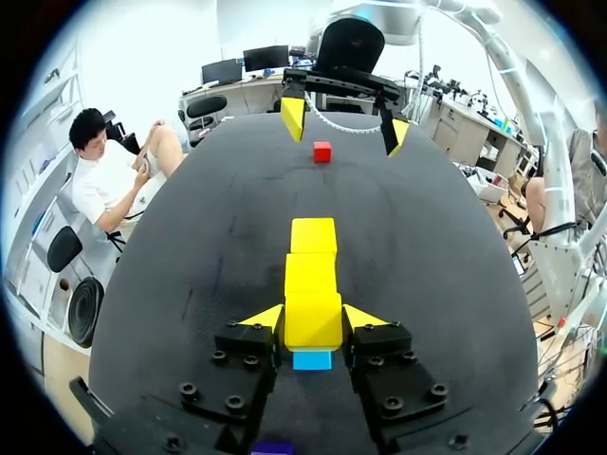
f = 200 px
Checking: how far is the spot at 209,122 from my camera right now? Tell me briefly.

Seen from the camera, the spot at 209,122 lies at a depth of 174.1 cm.

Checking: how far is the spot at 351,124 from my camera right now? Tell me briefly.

Seen from the camera, the spot at 351,124 lies at a depth of 50.6 cm.

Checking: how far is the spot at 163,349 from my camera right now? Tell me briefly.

Seen from the camera, the spot at 163,349 lies at a depth of 14.7 cm.

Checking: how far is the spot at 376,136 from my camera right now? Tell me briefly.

Seen from the camera, the spot at 376,136 lies at a depth of 46.0 cm.

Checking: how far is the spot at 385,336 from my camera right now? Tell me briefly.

Seen from the camera, the spot at 385,336 lies at a depth of 7.1 cm.

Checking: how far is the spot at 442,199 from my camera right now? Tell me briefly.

Seen from the camera, the spot at 442,199 lies at a depth of 30.6 cm.

